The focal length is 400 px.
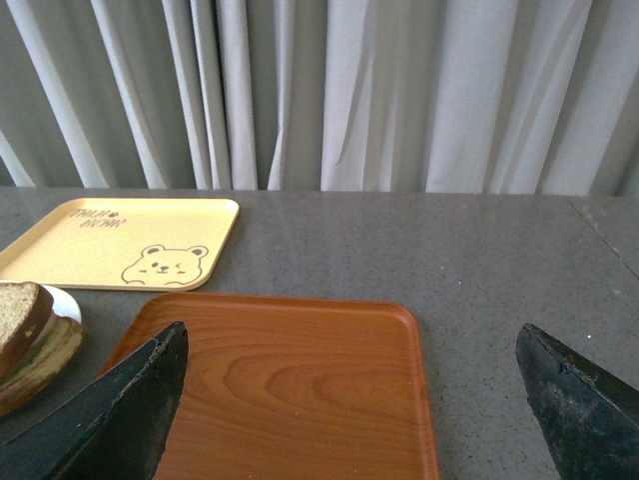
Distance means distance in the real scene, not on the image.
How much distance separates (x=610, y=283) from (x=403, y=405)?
0.333 metres

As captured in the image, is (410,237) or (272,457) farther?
(410,237)

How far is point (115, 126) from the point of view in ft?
2.314

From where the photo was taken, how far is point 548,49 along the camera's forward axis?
0.535 meters

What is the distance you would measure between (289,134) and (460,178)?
0.297 m

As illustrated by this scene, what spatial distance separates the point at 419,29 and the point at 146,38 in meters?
0.416

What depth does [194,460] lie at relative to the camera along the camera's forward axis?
31.5 centimetres

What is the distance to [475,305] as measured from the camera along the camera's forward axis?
46.3cm

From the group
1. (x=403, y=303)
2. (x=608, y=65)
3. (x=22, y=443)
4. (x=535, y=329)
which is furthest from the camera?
(x=608, y=65)

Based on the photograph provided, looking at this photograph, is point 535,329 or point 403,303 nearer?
point 535,329

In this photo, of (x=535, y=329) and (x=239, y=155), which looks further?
(x=239, y=155)

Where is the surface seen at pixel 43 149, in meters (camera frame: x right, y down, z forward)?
(-0.520, -0.179, 0.741)

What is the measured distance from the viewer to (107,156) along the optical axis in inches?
28.72

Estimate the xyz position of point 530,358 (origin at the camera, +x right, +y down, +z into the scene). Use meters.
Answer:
(0.050, 0.027, 0.093)

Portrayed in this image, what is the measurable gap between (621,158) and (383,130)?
39.3cm

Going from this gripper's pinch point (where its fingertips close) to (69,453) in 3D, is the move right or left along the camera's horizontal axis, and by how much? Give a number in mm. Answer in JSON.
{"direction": "left", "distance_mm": 46}

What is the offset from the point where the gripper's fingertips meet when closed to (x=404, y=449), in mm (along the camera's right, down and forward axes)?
(61, 143, 219)

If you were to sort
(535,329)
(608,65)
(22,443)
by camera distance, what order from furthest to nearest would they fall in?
1. (608,65)
2. (535,329)
3. (22,443)

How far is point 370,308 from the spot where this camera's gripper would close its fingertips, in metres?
0.357

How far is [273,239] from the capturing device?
58.5 cm

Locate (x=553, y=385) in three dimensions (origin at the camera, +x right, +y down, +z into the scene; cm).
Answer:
(5.0, 3.0, 8.5)

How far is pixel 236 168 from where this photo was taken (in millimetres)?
695

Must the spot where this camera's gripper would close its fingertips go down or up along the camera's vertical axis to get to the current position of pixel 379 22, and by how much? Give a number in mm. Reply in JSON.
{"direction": "up", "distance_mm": 324}

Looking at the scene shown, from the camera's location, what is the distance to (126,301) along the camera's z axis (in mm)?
479

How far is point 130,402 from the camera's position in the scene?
0.073m

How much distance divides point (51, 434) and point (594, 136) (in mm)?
746

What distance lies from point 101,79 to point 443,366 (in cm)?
68.5
